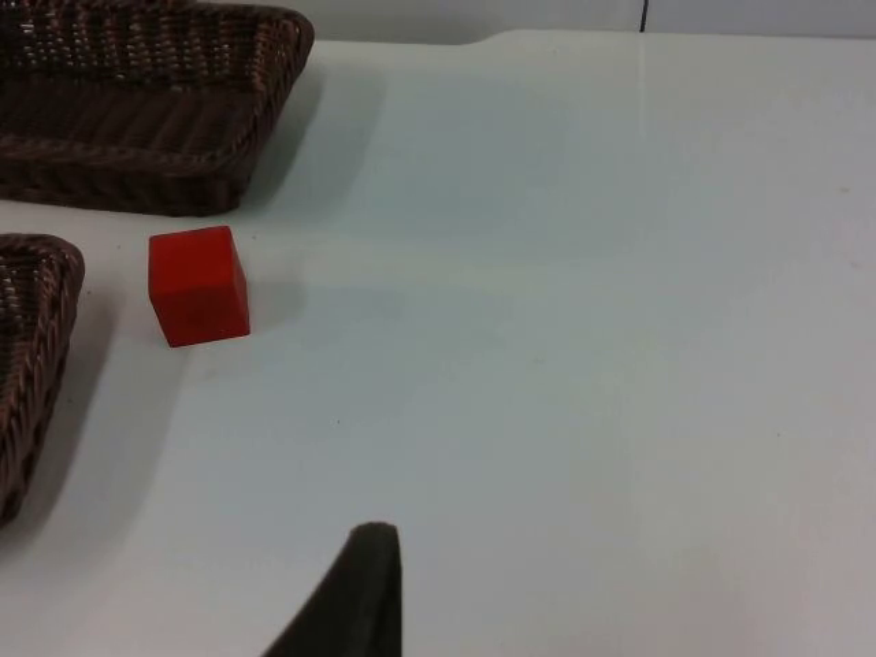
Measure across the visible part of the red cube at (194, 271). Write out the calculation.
Actual size ≈ 6.6 cm
Edge pixels: (188, 231), (205, 342)
Size in the image = √((205 - 188)² + (342 - 231)²) = 112 px
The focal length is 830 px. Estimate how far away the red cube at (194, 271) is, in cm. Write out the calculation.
Depth = focal length · actual size / size in the image = 830 · 6.6 / 112 = 48.9 cm
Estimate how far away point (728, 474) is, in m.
0.435
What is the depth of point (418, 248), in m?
0.557
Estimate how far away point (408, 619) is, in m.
0.390
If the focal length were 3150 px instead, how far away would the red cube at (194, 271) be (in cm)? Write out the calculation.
Depth = focal length · actual size / size in the image = 3150 · 6.6 / 112 = 185.6 cm
